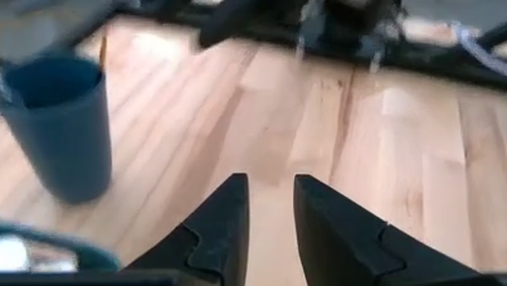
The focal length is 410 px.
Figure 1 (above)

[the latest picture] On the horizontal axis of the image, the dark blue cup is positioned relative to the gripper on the left.
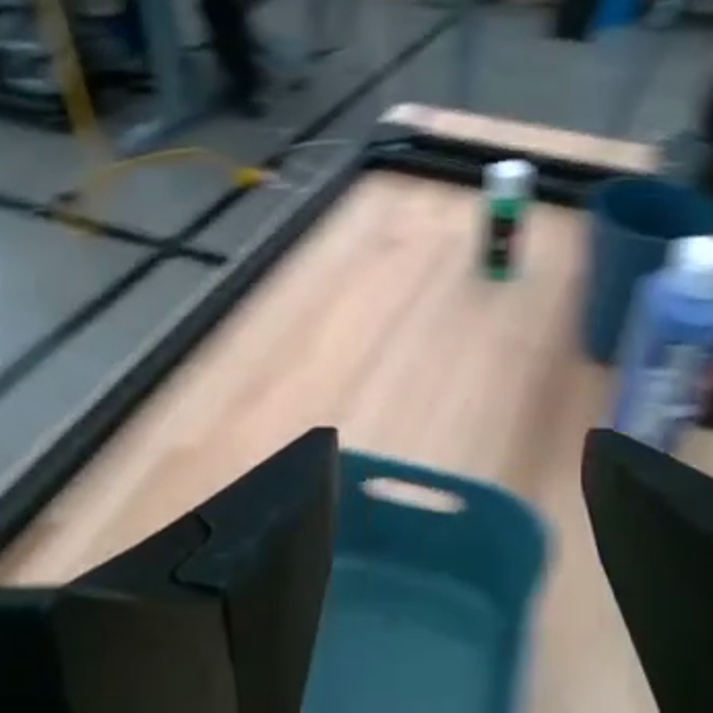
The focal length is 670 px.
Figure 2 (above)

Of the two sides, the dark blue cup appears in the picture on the right.
